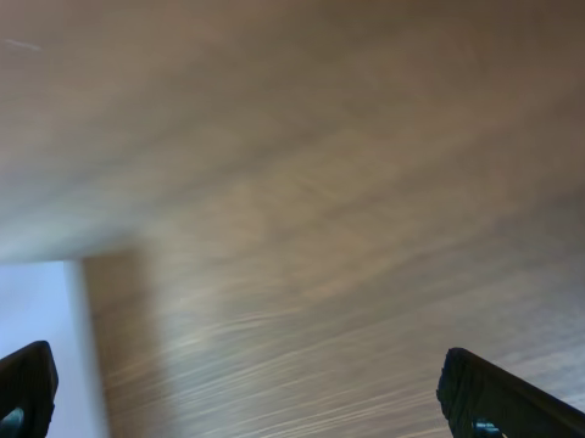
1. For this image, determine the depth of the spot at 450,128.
~10.4 in.
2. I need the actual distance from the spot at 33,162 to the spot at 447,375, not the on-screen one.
~12.8 in.
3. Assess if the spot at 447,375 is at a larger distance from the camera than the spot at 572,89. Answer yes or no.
No.
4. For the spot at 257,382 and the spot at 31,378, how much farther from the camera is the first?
~7.5 in.
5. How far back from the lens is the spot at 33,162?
~11.7 in.
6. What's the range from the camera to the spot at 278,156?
~10.8 in.
